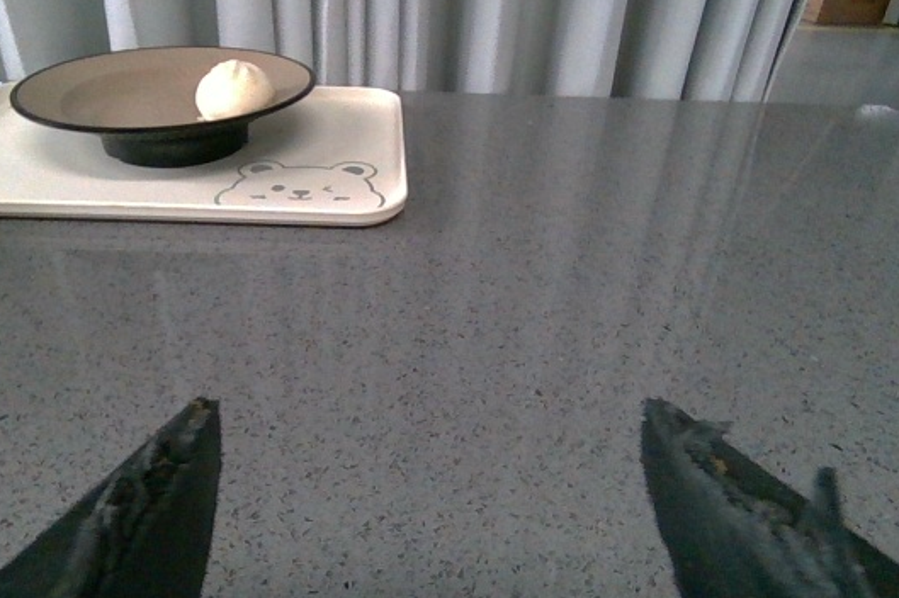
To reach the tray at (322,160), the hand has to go left.
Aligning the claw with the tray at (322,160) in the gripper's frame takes 4 cm to the left and 12 cm down.
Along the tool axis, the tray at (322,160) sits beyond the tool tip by 41 cm.
